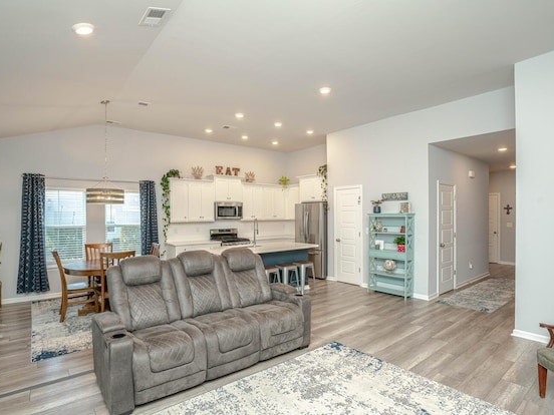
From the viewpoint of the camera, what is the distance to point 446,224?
21.4 ft

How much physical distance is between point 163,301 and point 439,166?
5.39 m

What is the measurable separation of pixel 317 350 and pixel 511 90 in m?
4.67

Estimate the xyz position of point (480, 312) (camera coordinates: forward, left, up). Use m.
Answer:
(5.20, -3.15, -1.63)

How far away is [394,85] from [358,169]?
2432mm

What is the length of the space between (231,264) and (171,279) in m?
0.79

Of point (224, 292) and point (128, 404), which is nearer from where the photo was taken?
point (128, 404)

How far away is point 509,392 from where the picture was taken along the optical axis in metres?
2.94

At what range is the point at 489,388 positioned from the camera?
3.01 metres

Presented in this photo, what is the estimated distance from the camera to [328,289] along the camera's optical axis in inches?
265

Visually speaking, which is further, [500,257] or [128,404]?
[500,257]

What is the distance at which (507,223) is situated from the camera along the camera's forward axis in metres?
9.98

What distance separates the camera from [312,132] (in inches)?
294

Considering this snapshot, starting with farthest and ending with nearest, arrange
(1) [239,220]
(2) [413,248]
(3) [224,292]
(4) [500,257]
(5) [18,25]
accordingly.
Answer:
(4) [500,257], (1) [239,220], (2) [413,248], (3) [224,292], (5) [18,25]

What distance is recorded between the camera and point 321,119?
641cm

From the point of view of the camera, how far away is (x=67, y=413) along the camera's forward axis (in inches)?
100

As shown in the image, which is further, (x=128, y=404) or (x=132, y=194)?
(x=132, y=194)

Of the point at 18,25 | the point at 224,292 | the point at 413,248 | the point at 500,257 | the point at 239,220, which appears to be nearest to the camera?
the point at 18,25

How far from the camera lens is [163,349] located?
8.95 ft

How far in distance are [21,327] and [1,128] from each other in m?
3.08

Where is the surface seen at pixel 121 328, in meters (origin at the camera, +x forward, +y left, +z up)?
(2.81, 1.35, -1.05)

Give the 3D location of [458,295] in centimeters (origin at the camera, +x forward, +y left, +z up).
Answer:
(626, -338, -164)

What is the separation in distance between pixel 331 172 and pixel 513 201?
6156mm
